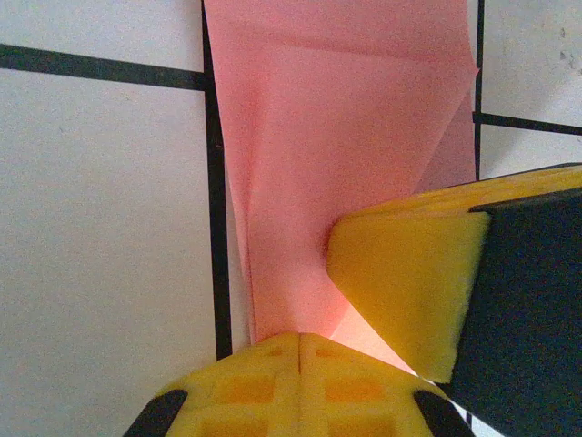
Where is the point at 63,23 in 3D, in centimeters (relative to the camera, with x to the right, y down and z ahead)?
(-4.0, -3.5, 6.4)

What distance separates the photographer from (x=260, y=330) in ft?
0.293

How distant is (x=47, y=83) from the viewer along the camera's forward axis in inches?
2.49

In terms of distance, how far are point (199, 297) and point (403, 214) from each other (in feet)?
0.157

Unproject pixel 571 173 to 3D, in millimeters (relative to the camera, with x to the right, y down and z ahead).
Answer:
(63, -10, 79)

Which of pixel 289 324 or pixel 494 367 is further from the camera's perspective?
pixel 289 324

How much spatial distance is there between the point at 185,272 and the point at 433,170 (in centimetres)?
8.6

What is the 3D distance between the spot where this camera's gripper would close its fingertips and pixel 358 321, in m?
0.024

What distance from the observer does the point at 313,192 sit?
0.095m

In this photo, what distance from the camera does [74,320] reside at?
0.068 metres

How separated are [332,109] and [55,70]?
0.204ft

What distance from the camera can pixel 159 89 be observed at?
2.87 inches

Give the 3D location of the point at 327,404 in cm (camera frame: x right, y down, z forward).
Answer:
(0.7, 3.1, 6.1)

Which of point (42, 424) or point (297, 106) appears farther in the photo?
point (297, 106)

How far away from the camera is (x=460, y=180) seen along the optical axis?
5.01 inches

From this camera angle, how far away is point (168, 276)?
7.7 cm

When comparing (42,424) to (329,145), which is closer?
(42,424)

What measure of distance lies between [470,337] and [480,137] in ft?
0.307

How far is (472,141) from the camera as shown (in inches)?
5.09

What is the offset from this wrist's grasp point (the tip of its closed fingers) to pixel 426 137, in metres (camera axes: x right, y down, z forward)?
(0.043, -0.061, 0.023)

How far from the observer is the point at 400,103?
109 mm

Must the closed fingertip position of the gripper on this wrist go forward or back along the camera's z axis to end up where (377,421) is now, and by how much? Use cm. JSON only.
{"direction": "back", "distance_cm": 3.5}

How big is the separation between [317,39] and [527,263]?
0.232 ft

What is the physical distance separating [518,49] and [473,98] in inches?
1.45

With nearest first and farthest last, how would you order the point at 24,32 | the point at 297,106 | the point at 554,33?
the point at 24,32 < the point at 297,106 < the point at 554,33

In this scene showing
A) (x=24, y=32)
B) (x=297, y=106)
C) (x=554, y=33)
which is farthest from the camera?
(x=554, y=33)

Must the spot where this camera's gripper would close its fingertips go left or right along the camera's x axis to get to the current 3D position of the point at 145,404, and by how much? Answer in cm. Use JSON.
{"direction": "left", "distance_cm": 3.2}
